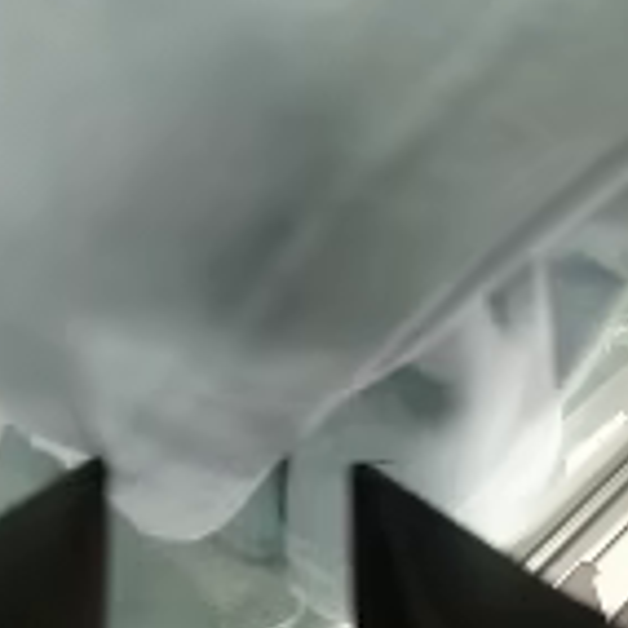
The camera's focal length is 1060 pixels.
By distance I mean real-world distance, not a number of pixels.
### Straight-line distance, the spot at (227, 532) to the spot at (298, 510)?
Approx. 18 millimeters

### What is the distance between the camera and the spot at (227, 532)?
Approx. 246 millimeters

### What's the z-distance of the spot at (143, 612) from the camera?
Approx. 234 millimeters

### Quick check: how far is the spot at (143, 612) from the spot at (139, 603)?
Approx. 4 millimeters

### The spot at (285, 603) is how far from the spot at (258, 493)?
Approx. 47 millimeters

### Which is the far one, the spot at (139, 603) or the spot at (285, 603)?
The spot at (285, 603)

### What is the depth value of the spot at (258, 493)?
Approx. 247 millimeters

